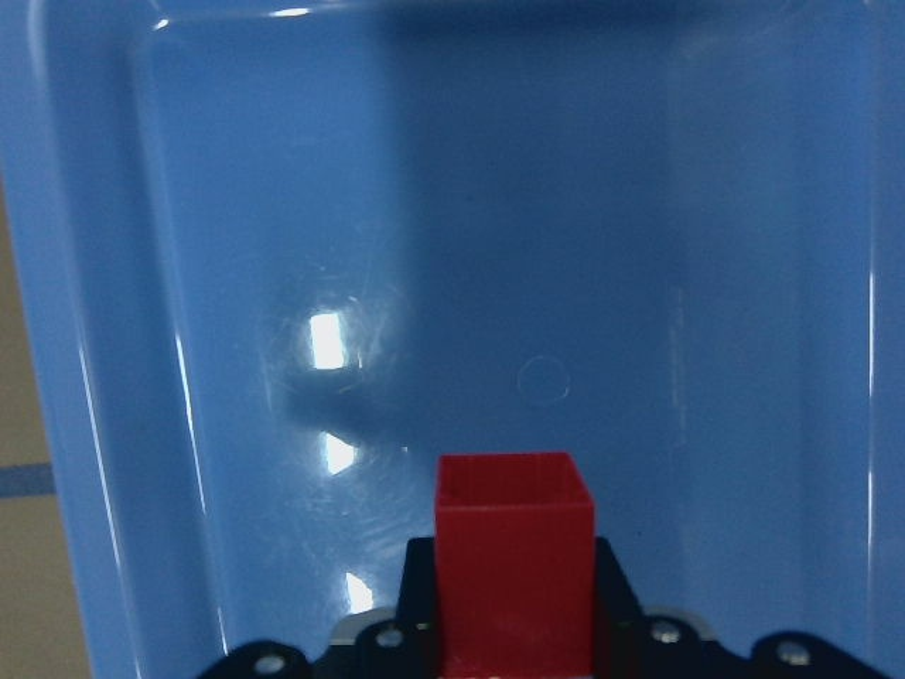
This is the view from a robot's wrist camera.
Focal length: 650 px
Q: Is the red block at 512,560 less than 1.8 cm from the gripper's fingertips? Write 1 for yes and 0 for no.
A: 0
